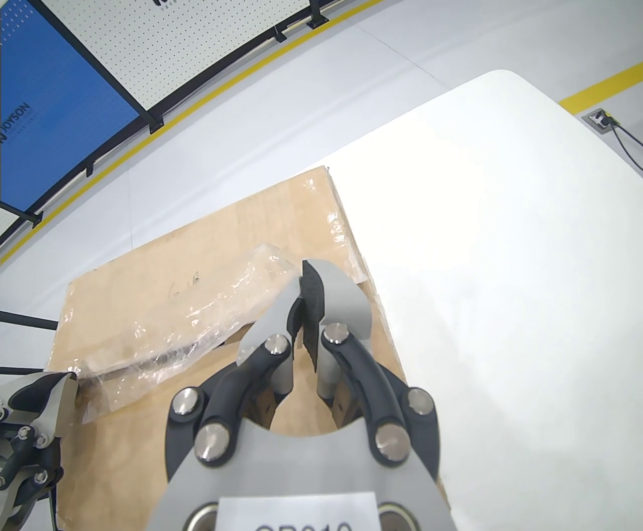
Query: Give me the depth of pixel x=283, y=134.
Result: The depth is 1375 millimeters.
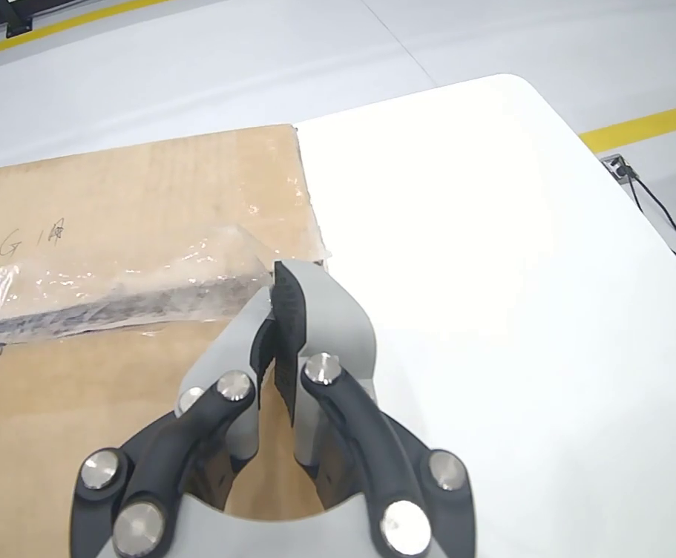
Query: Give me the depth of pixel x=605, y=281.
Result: The depth is 375 millimeters.
